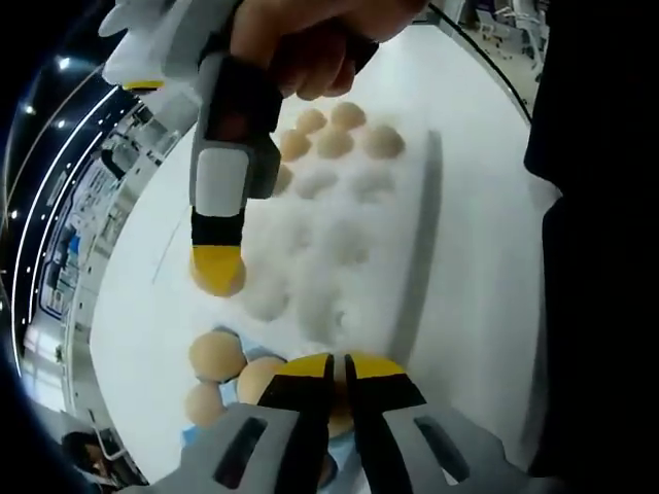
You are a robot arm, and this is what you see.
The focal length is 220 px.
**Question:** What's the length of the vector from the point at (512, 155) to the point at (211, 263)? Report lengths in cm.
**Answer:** Roughly 30.1 cm.

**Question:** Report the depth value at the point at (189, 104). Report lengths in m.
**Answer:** Roughly 1.646 m.

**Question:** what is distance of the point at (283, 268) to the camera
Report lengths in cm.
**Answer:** Roughly 16.5 cm.

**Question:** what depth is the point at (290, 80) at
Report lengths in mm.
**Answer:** Roughly 77 mm.

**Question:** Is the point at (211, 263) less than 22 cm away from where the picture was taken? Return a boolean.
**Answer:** True

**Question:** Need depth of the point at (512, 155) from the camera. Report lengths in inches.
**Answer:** Roughly 6.8 in.

